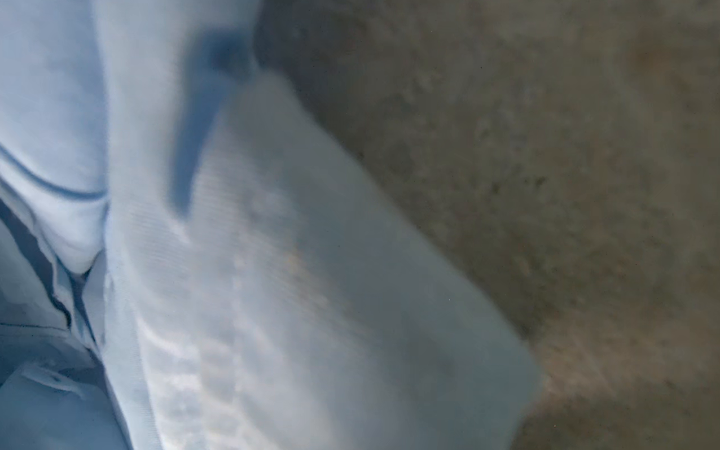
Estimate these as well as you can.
<question>In this image, is the point at (36,62) over 3 cm away from the camera?</question>
<answer>yes</answer>
<question>Let me know the depth of the point at (530,344). Tell me briefly.</question>
<answer>Approximately 6.4 cm.</answer>
<question>please estimate depth for the point at (622,196)
Answer in a sentence.</question>
<answer>It's roughly 5.1 cm from the lens.</answer>
<question>What's the depth to the point at (396,79)? Tell me briefly.</question>
<answer>About 6.1 cm.</answer>
<question>How far away does the point at (659,5) sit from the point where this was shot? Tell me briefly.</question>
<answer>Estimated at 4.5 cm.</answer>
<question>depth from camera for the point at (337,57)
Answer in a sentence.</question>
<answer>It's roughly 6.3 cm from the lens.</answer>
<question>Say the depth of the point at (417,165). Answer in a sentence.</question>
<answer>I'd estimate 6.4 cm.</answer>
<question>What distance is there between the point at (337,57) and the point at (659,5)? Tell me briefly.</question>
<answer>Around 4.0 cm.</answer>
